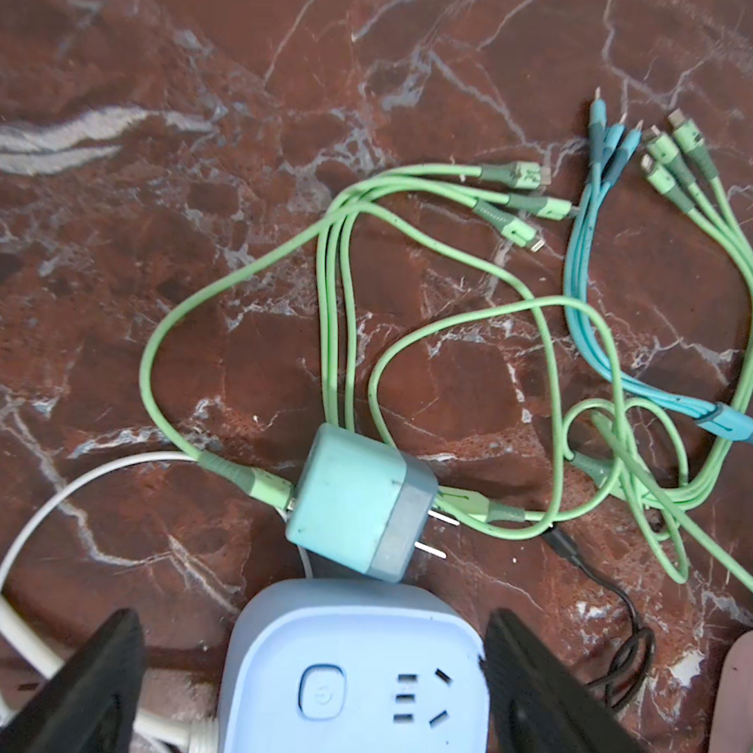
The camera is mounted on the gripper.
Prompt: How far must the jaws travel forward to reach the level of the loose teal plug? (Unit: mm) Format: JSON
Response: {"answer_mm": 67}

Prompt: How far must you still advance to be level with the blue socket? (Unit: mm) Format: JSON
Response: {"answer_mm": 35}

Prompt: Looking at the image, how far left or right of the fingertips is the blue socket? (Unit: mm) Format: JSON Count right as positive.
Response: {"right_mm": 13}

